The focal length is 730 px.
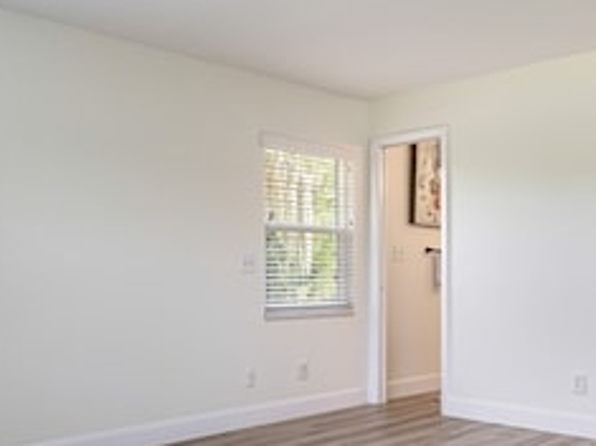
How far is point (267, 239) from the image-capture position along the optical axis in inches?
207

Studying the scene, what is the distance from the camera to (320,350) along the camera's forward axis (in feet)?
18.0

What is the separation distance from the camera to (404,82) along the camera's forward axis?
17.9 ft

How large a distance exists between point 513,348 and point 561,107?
165 cm

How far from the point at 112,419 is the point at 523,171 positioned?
123 inches

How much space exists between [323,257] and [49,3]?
268 centimetres

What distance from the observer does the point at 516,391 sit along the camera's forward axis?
4895mm

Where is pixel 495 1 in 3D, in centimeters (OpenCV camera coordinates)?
(102, -112, 379)

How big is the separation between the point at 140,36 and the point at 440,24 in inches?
68.6

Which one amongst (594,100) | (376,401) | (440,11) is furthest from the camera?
(376,401)

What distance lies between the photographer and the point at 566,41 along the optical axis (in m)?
4.45

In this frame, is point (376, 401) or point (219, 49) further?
point (376, 401)

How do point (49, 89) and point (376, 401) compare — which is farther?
point (376, 401)

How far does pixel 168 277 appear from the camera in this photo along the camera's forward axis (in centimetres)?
463

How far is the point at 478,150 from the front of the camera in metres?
5.23

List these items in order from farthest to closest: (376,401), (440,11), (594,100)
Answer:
1. (376,401)
2. (594,100)
3. (440,11)

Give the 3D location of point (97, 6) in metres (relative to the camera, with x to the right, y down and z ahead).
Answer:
(-1.04, -1.12, 3.96)

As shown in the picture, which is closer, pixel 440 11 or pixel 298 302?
pixel 440 11

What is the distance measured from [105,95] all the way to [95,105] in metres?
0.10

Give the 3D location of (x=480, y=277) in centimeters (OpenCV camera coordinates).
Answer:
(132, 40, 517)

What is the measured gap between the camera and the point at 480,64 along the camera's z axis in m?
4.97

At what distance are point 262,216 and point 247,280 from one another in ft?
1.54

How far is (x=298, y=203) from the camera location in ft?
18.1
